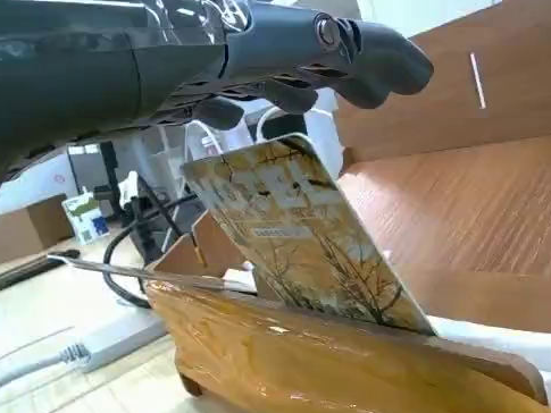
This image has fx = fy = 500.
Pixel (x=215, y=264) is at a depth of 10 in.
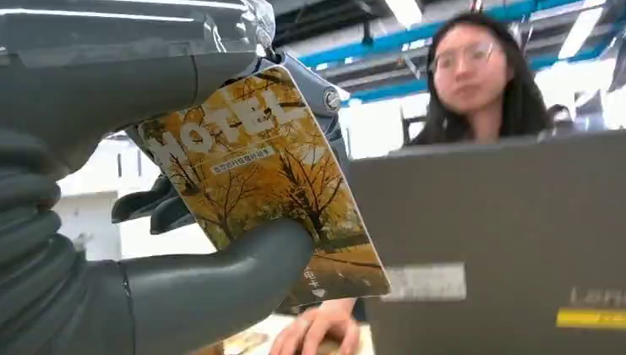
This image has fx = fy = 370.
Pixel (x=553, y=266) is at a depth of 11 in.
